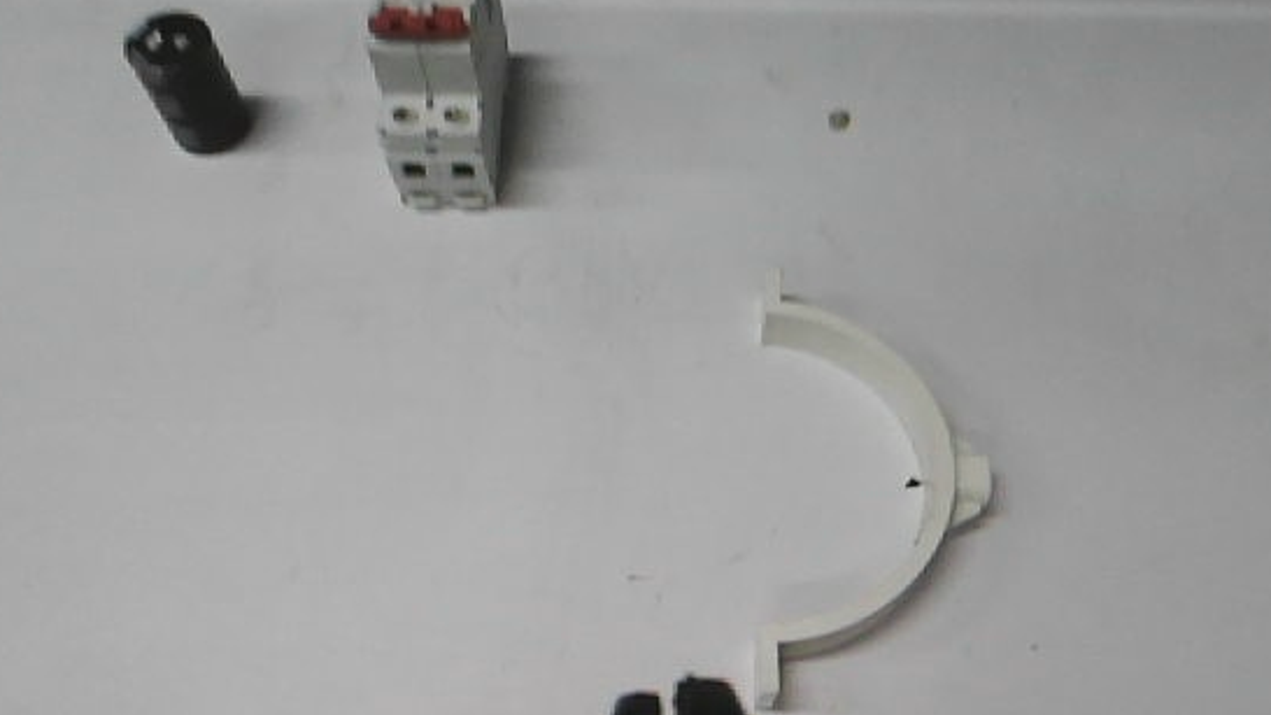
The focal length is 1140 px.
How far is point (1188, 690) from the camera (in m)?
0.35
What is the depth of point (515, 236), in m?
0.42
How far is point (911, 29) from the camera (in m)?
0.47
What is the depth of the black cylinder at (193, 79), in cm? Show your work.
Actual span ≈ 2.7 cm
Edge pixels: (156, 102), (222, 63)
Span in pixels = √((222 − 156)² + (102 − 63)²) = 77 px
Distance from the camera = focal length × actual span ÷ span in pixels = 1140 × 2.7 ÷ 77 = 40.0 cm
